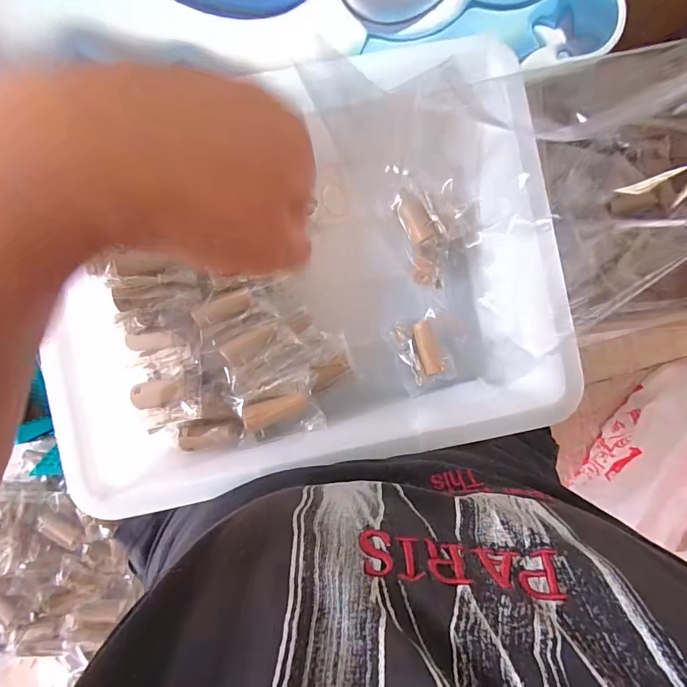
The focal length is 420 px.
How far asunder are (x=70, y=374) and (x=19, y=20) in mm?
272

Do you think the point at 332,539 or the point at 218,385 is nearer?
the point at 332,539

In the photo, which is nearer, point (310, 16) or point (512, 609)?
point (512, 609)

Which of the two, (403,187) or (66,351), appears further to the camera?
(403,187)

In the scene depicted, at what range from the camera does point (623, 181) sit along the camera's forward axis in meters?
0.544

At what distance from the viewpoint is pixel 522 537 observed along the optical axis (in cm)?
19.4

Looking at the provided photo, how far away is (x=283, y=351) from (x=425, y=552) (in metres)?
0.207

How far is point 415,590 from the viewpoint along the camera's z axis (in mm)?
171

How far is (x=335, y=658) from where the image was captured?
15.0 centimetres

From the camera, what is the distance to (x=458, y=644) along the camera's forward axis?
155 mm

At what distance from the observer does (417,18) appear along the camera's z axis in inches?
13.16

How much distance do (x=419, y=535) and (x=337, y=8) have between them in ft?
1.228

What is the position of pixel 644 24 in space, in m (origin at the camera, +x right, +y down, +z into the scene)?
(0.394, -0.418, 0.553)

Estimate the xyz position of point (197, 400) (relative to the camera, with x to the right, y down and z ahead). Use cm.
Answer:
(-11.6, 4.5, 33.7)

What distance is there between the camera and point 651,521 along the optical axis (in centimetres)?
81.9

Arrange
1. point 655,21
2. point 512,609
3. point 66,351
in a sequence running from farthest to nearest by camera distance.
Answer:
1. point 655,21
2. point 66,351
3. point 512,609

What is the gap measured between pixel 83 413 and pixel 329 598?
23.3 cm

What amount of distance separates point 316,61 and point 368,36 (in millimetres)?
45

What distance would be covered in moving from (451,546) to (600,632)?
0.061 meters

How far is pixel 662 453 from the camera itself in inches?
26.55

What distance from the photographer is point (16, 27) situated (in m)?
0.319

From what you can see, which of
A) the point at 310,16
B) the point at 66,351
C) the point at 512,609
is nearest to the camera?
the point at 512,609

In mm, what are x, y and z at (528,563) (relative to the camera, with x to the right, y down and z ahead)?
(81, 97, 186)
